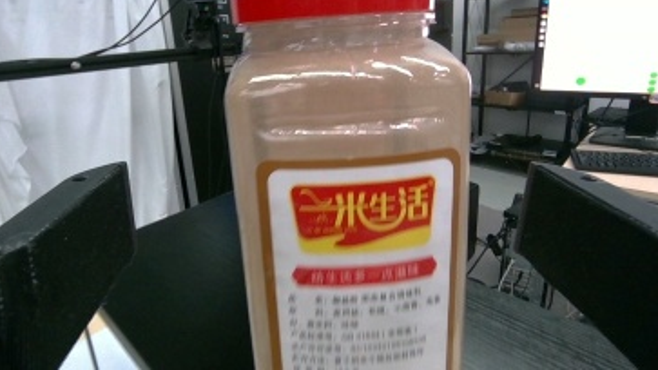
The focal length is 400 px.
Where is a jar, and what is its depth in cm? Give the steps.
Position in the image: (348, 93)
Opposite edges: (231, 152), (466, 152)
Size in the image = 466 - 231 = 235 px
Physical size: about 6.5 cm
Distance = focal length * physical size / size in the image = 400 * 6.5 / 235 = 11.1 cm
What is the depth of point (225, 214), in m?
0.42
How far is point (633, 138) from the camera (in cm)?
121.6
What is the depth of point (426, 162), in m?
0.10
